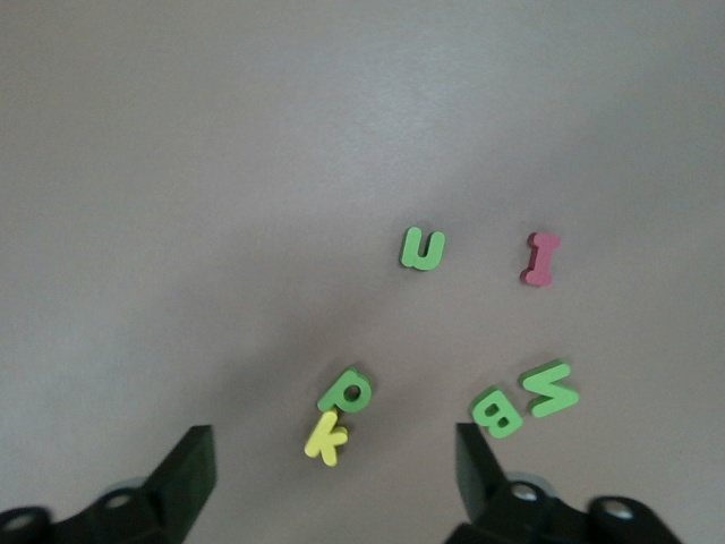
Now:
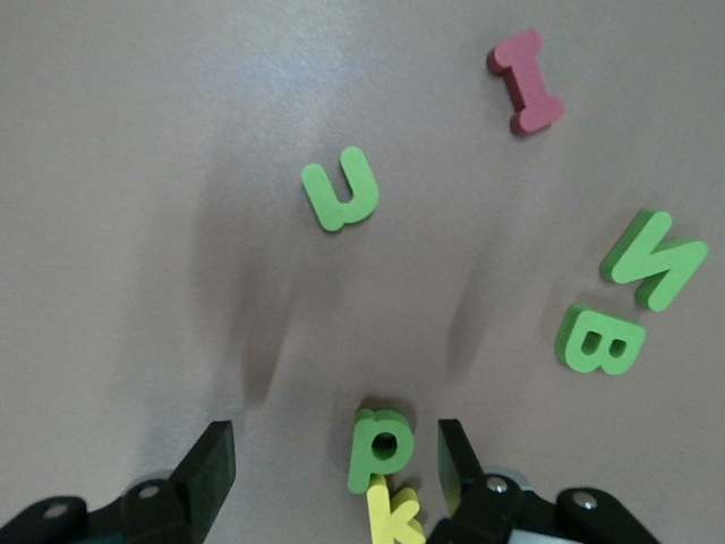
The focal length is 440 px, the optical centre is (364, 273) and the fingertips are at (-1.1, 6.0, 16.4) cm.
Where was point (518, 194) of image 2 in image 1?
[503, 309]
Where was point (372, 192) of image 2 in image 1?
[436, 259]
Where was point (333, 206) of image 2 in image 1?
[413, 254]
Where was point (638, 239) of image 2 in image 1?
[546, 372]
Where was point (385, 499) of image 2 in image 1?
[331, 423]
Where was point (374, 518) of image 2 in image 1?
[318, 429]
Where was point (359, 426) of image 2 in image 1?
[346, 373]
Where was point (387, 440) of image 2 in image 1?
[352, 393]
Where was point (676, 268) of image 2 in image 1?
[557, 399]
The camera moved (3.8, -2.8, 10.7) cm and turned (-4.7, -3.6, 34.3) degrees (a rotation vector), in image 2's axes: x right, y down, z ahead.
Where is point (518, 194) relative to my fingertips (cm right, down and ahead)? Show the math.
Match in image 1: (503, 309)
Lens distortion: small
With the camera's turn undone = (503, 309) rotated by (4.7, 3.6, -34.3) degrees = (519, 180)
Disparity in y = 180 − 194 = -14 px
Pixels from centre = 180 − 273 = -93 px
Depth = (focal length × move down − pixels from centre × move ahead) ÷ disparity = (440 × (-2.8) − (-93) × 10.7) ÷ (-14) = (-1232 − (-995.1)) ÷ (-14) = -236.9 ÷ (-14) = 16.9 cm
Right of the camera = (x − centre x) × depth ÷ focal length = (518 − 364) × 16.9 ÷ 440 = 5.9 cm
Down from the camera = (y − centre y) × depth ÷ focal length = (194 − 273) × 16.9 ÷ 440 = -3.0 cm
From the fingertips = (right, down, depth) − fingertips = (5.9, -3.0, 16.9) − (-1.1, 6.0, 16.4) = (7.0, -9.0, 0.5) cm
Between the fingers? no
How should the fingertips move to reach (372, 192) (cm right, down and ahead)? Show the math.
Match in image 1: (436, 259)
Lens distortion: small
With the camera's turn undone = (436, 259) rotated by (4.7, 3.6, -34.3) degrees = (432, 177)
Disparity in x = 432 − 372 = 60 px
Pixels from centre = 432 − 364 = 68 px
Depth = (focal length × move right − pixels from centre × move ahead) ÷ disparity = (440 × 3.8 − 68 × 10.7) ÷ 60 = (1672 − 727.6) ÷ 60 = 944.4 ÷ 60 = 15.7 cm
Right of the camera = (x − centre x) × depth ÷ focal length = (372 − 364) × 15.7 ÷ 440 = 0.3 cm
Down from the camera = (y − centre y) × depth ÷ focal length = (192 − 273) × 15.7 ÷ 440 = -2.9 cm
From the fingertips = (right, down, depth) − fingertips = (0.3, -2.9, 15.7) − (-1.1, 6.0, 16.4) = (1.4, -8.9, -0.7) cm
Between the fingers? no
